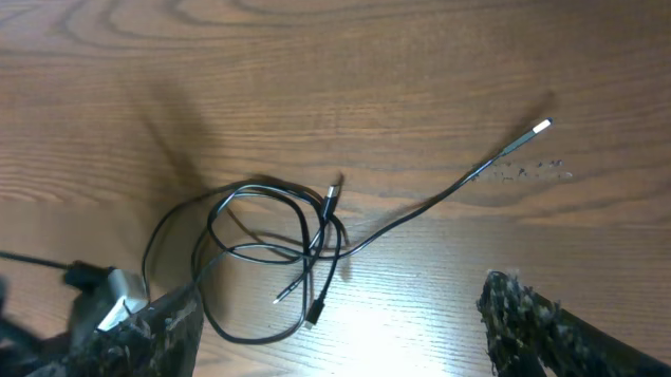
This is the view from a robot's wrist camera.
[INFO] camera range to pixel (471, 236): 12 in.
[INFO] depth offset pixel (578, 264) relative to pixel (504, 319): 8 in.
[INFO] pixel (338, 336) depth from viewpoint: 14 in.
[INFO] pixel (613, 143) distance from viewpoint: 11 in.
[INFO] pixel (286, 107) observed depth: 14 in.
